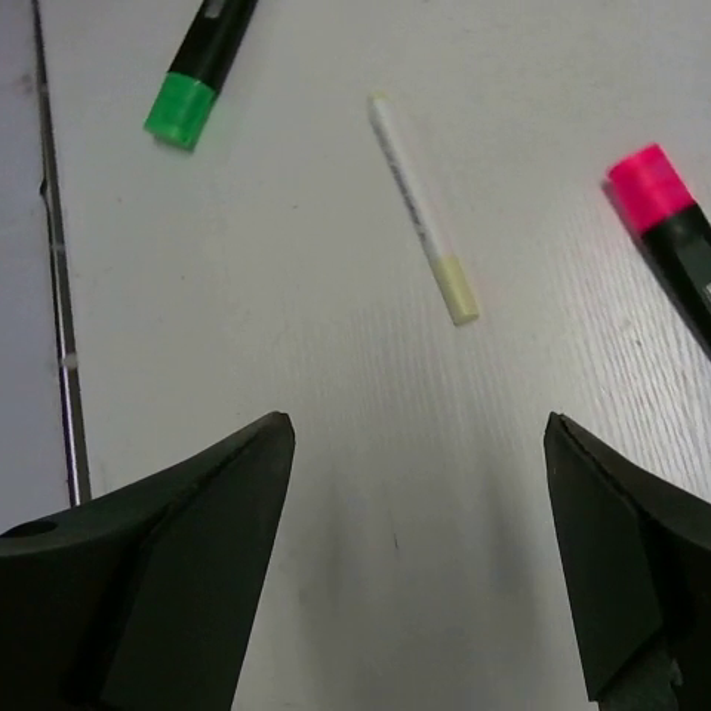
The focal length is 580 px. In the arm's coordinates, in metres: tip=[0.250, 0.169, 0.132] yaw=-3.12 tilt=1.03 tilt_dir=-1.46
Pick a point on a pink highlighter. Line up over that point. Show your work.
Pink highlighter: pixel (673, 233)
Where the gripper would land: (468, 434)
Offset right in the picture ≈ 0.090 m
Offset up in the picture ≈ 0.085 m
Picture right, in the arm's axes = (cos(yaw), sin(yaw)) = (cos(-3.12), sin(-3.12)) = (-1.000, -0.022)
Picture up, in the arm's axes = (-sin(yaw), cos(yaw)) = (0.022, -1.000)
Move = offset right · picture right + offset up · picture up = 0.090 · (-1.000, -0.022) + 0.085 · (0.022, -1.000) = (-0.088, -0.087) m
Target = tip + move = (0.250, 0.169) + (-0.088, -0.087) = (0.162, 0.082) m
Distance to move = √((-0.088)² + (-0.087)²) = 0.124 m
Already lined up (within 0.02 m)? 0.124 ≥ 0.02, so no
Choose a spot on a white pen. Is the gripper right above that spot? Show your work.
White pen: pixel (419, 193)
Where the gripper would land: (468, 434)
Offset right in the picture ≈ -0.023 m
Offset up in the picture ≈ 0.115 m
Picture right, in the arm's axes = (cos(yaw), sin(yaw)) = (cos(-3.12), sin(-3.12)) = (-1.000, -0.022)
Picture up, in the arm's axes = (-sin(yaw), cos(yaw)) = (0.022, -1.000)
Move = offset right · picture right + offset up · picture up = -0.023 · (-1.000, -0.022) + 0.115 · (0.022, -1.000) = (0.026, -0.114) m
Target = tip + move = (0.250, 0.169) + (0.026, -0.114) = (0.276, 0.055) m
Distance to move = √(0.026² + (-0.114)²) = 0.117 m
Lined up (within 0.02 m)? 0.117 ≥ 0.02, so no
